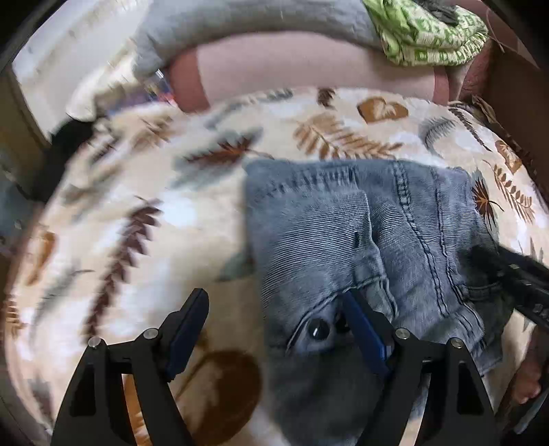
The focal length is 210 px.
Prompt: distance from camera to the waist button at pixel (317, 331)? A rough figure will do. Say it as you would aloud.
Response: four inches

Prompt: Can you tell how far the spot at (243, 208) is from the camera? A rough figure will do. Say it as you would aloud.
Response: nine inches

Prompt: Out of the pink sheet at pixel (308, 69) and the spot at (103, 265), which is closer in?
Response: the spot at (103, 265)

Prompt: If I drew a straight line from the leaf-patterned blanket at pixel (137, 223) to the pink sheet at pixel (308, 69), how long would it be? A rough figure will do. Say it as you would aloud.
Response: nineteen inches

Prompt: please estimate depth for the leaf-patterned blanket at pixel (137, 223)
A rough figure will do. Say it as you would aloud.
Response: nine inches

